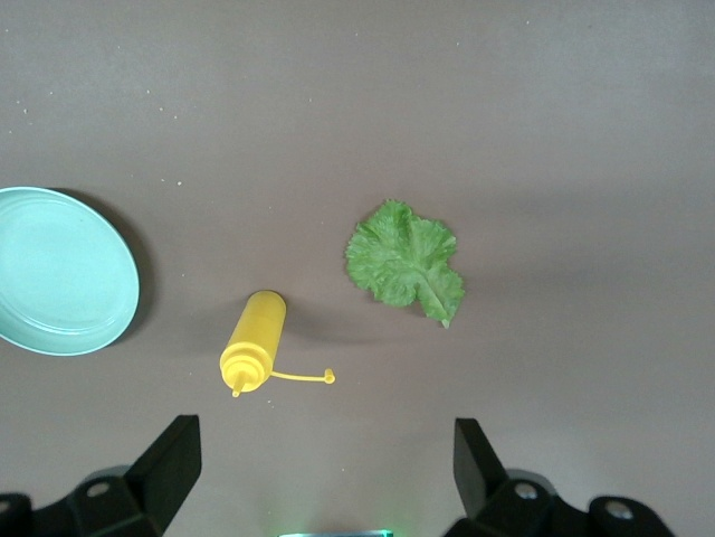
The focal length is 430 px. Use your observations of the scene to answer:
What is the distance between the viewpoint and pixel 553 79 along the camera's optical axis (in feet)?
1.465

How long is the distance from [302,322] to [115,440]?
12.35 inches

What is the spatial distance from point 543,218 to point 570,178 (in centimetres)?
5.2

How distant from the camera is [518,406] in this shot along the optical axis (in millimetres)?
584

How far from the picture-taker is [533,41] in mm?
434

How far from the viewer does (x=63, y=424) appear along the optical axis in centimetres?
57.2

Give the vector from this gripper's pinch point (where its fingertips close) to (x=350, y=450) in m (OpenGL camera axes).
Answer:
(-0.003, -0.191, -0.439)

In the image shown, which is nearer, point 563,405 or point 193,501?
point 563,405

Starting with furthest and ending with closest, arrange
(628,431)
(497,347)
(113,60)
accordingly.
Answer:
(628,431), (497,347), (113,60)

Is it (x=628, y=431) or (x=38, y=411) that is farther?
(x=628, y=431)

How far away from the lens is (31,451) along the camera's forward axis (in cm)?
58.5

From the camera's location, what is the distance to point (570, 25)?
0.430 m

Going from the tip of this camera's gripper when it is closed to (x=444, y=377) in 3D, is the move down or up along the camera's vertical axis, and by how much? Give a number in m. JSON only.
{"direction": "down", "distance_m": 0.080}

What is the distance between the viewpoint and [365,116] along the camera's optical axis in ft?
1.491

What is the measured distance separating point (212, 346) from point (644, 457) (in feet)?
2.057

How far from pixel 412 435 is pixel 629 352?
306mm

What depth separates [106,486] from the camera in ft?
0.350

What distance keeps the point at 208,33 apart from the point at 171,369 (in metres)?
0.393

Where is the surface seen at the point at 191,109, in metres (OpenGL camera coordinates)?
(-0.175, 0.168, -0.447)

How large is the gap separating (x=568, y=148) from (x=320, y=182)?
27.4 cm

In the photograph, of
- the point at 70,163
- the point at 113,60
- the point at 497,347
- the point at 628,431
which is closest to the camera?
the point at 113,60

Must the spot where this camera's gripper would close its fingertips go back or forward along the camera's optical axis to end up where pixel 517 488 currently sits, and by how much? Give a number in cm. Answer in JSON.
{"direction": "back", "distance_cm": 5.9}

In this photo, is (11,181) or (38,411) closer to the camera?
(11,181)

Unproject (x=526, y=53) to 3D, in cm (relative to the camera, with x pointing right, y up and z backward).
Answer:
(17.0, 22.2, -43.7)

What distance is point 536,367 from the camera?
0.563m

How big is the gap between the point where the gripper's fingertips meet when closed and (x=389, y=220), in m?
0.341

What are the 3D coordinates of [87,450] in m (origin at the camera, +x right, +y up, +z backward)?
(-0.374, -0.246, -0.587)
